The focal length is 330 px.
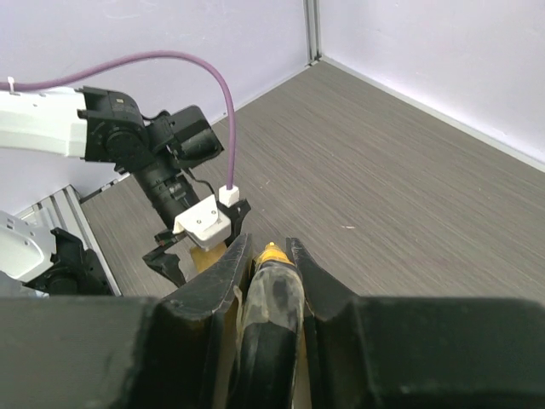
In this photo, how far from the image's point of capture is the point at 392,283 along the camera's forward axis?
1.666 feet

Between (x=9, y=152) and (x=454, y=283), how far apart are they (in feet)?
2.700

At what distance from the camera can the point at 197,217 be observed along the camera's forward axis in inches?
14.45

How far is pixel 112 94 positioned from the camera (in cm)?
37.8

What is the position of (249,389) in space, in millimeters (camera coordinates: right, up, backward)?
(-5, -41, -74)

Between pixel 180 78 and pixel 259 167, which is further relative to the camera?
pixel 180 78

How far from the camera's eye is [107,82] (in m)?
0.665

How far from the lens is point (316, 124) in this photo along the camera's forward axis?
0.743m

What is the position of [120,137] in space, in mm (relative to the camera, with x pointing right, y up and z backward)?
(-164, 71, -355)

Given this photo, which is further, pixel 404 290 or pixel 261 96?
pixel 261 96

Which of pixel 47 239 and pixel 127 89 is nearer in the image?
pixel 47 239

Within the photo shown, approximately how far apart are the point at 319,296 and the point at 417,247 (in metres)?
0.508

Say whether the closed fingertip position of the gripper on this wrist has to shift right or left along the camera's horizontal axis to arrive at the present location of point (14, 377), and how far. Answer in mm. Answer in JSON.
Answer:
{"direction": "left", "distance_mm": 20}

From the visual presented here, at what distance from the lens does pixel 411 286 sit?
0.500 metres

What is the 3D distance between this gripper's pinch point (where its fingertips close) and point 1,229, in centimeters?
39.7

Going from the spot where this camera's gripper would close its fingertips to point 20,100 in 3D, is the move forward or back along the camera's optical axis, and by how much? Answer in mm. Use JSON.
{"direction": "forward", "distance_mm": 159}

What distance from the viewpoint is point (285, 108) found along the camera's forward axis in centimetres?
79.1

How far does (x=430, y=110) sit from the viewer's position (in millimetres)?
713

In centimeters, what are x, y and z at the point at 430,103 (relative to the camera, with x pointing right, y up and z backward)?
(34.1, 21.9, -72.1)

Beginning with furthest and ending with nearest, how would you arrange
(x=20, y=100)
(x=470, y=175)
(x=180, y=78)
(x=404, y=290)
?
(x=180, y=78) > (x=470, y=175) > (x=404, y=290) > (x=20, y=100)

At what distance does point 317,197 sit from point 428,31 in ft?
1.270

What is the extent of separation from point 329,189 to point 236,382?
570mm

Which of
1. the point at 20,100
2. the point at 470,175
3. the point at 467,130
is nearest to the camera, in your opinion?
the point at 20,100

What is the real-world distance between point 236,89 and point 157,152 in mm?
515

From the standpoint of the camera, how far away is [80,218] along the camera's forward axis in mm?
686

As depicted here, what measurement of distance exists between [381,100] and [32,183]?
0.782 metres

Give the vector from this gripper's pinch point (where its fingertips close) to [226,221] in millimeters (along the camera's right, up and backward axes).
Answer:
(-49, -1, -220)
